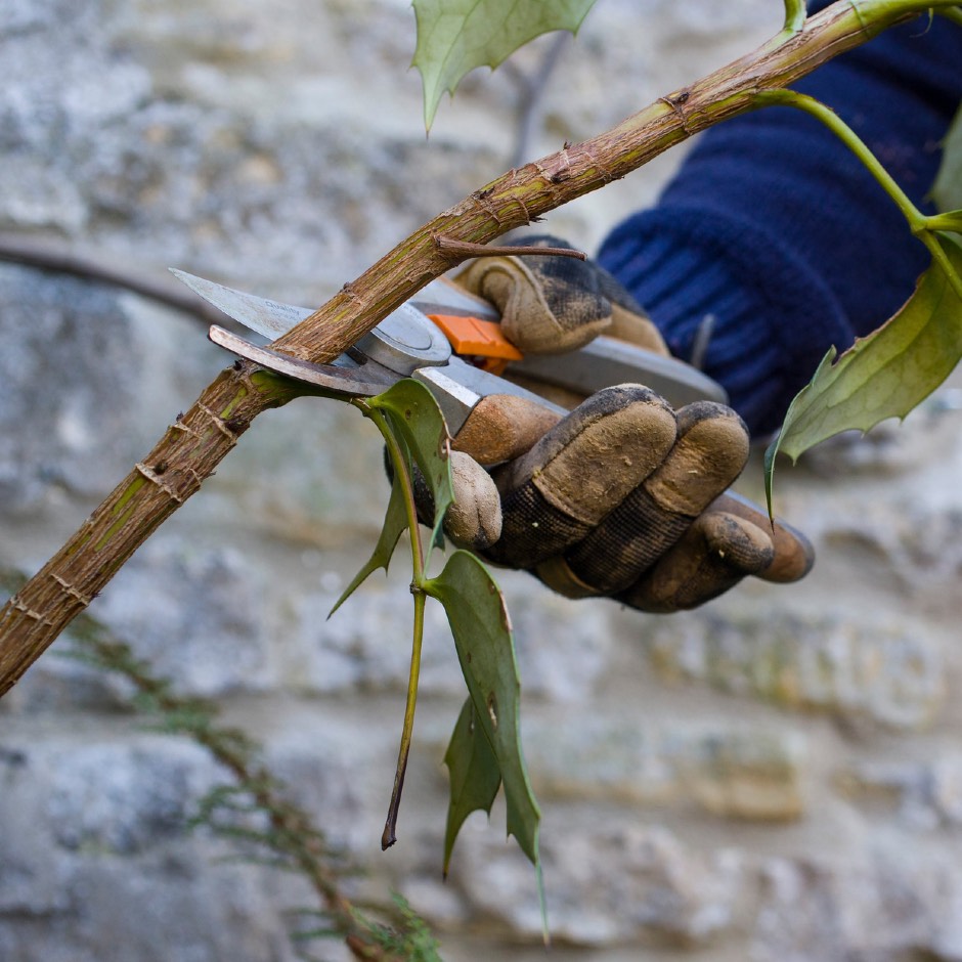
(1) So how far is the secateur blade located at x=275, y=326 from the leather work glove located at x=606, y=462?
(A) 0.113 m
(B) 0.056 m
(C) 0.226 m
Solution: A
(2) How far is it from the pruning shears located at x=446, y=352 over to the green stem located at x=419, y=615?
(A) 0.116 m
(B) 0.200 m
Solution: A
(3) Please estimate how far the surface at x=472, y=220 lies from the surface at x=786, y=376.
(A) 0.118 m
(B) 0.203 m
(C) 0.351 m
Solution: C
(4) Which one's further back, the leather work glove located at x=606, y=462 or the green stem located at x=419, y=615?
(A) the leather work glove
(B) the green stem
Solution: A
